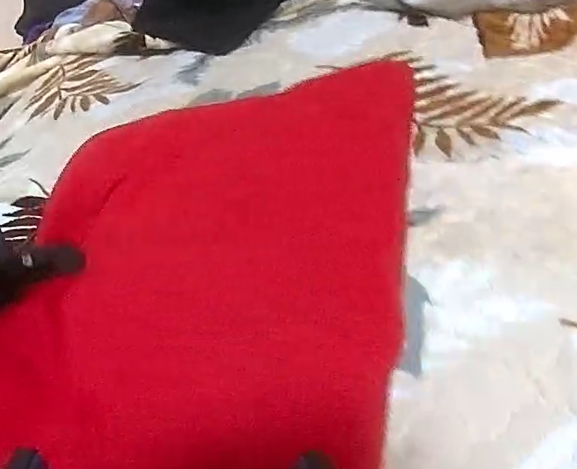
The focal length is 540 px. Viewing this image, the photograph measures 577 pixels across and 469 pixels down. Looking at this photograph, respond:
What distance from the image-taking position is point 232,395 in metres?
0.167

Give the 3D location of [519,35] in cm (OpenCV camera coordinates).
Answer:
(20.1, -16.9, 40.3)

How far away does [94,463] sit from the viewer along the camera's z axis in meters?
0.168

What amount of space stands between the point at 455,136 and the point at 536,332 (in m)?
0.152

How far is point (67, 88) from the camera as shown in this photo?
562 mm

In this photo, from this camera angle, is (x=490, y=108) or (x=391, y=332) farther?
(x=490, y=108)

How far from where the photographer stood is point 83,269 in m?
0.233

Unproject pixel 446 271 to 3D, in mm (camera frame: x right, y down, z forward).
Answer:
(74, 15, 242)

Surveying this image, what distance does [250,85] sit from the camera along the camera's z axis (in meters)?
0.448

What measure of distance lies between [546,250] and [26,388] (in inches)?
9.46

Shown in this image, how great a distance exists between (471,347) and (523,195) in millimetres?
104

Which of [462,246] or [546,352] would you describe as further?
[462,246]

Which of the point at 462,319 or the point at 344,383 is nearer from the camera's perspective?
the point at 344,383

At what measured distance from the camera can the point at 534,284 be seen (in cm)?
22.2

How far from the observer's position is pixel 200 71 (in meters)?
0.501

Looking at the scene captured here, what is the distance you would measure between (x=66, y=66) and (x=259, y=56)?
265 mm

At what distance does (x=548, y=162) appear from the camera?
28.2 centimetres

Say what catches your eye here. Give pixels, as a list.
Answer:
- red garment [226,294]
